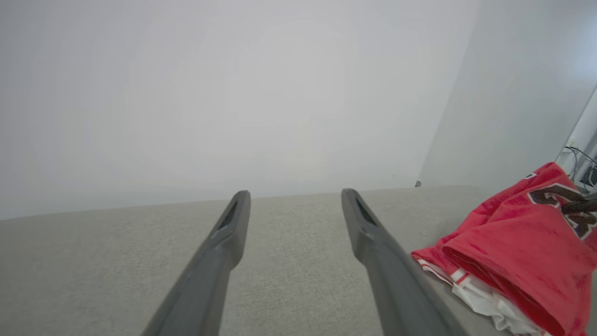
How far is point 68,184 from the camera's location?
1.337ft

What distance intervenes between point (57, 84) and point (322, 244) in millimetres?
483

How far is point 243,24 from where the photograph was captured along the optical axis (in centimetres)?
40.2

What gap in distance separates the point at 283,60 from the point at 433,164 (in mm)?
603

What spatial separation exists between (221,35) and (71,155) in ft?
1.138

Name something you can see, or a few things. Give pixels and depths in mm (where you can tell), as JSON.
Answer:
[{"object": "garment", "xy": [517, 247]}, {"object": "pale wall", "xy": [232, 93], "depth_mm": 446}]

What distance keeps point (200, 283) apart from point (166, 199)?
0.494 meters

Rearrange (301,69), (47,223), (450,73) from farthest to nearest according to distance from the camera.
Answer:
(450,73) → (301,69) → (47,223)

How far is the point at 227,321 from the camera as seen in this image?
0.645 ft

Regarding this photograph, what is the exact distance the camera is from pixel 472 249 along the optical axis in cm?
24.5

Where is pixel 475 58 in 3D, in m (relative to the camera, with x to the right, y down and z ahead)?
(0.496, -0.289, 0.618)

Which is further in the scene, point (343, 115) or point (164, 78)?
point (343, 115)

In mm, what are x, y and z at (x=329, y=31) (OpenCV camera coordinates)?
(63, -262, 458)

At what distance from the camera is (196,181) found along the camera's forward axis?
1.613ft

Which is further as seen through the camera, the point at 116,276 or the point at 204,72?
the point at 204,72

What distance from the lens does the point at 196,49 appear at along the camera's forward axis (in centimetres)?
39.4

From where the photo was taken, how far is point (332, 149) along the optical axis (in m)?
0.583

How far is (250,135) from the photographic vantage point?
49.3 cm
